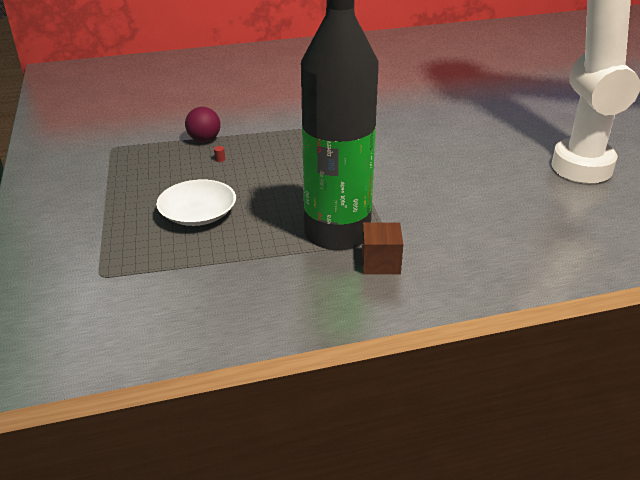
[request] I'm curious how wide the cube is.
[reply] Probably around 0.047 metres.
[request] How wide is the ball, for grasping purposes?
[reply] Probably around 0.055 metres.
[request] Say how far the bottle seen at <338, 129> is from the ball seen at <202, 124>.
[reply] The distance is about 0.369 metres.
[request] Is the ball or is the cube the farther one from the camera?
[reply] It's the ball.
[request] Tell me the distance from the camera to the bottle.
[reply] Looks like 0.767 metres.
